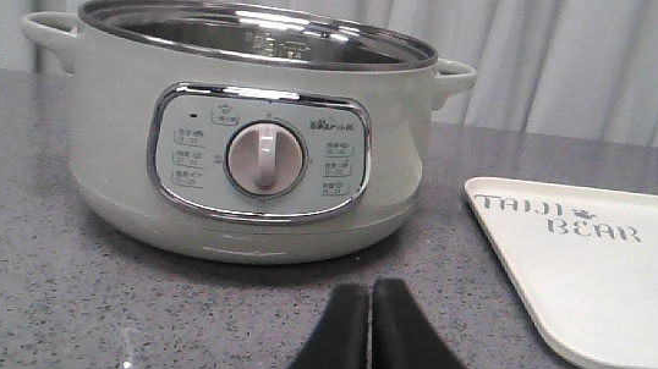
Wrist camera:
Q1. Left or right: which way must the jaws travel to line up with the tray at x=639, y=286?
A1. Looks like right.

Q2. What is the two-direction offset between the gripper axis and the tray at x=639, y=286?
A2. It's 19.0cm to the right and 15.5cm down.

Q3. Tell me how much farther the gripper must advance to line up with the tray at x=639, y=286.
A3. That'd be 25.3cm.

